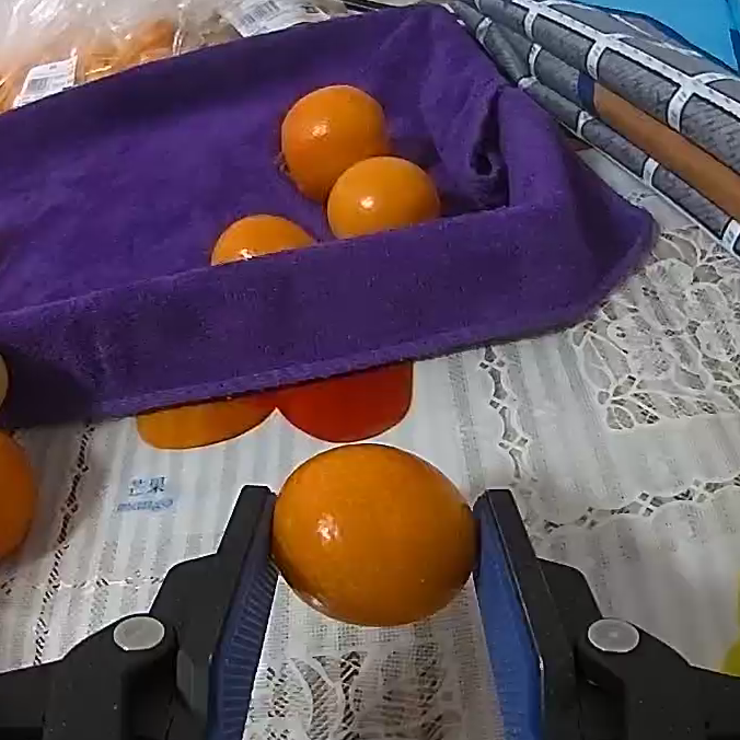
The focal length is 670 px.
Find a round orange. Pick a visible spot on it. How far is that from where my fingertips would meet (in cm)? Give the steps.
Where the fingertips would meet: at (380, 519), depth ~ 12.9 cm
Round orange: at (372, 531), depth ~ 10.2 cm
Forward = object depth - fingertip depth = 10.2 - 12.9 = -2.7 cm
Right of the fingertips ~ -0.2 cm
Down from the fingertips ~ -0.6 cm
Distance = sqrt(forward**2 + right**2 + down**2) = sqrt((-2.7)**2 + (-0.2)**2 + (-0.6)**2) = 2.8 cm
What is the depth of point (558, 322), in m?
0.183
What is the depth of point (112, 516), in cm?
16.8
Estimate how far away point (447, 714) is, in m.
0.118
